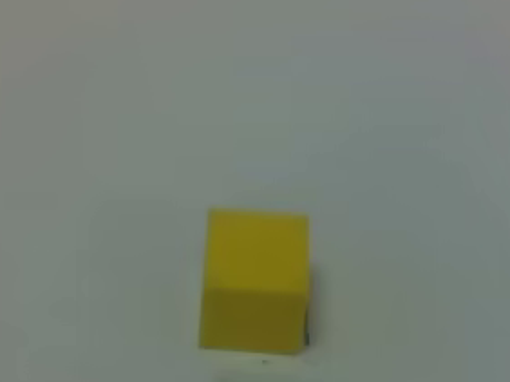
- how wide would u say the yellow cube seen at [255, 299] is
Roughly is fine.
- Best guess: 4 centimeters.
